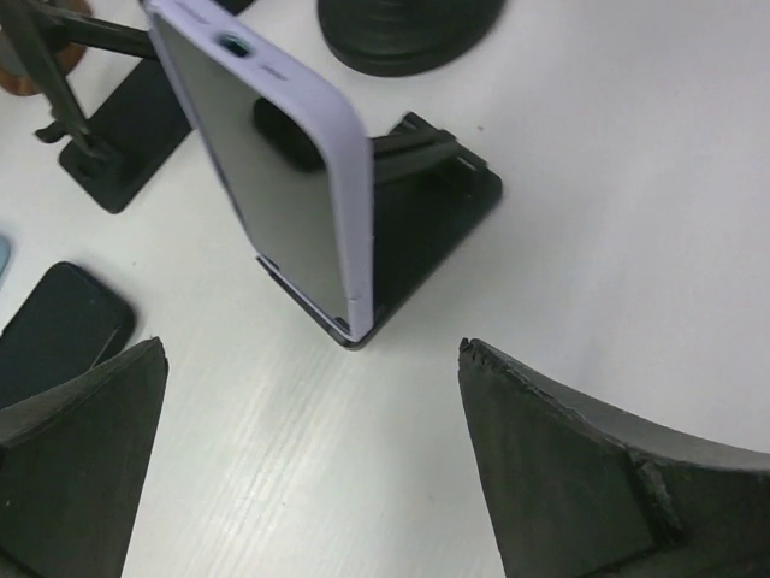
Operator: what is distance of the low black folding phone stand seen at <33, 27> to the camera
Robot: About 239 millimetres
Operator: Do you need to move left to be aligned with the low black folding phone stand seen at <33, 27>? Reply YES or NO.
Robot: YES
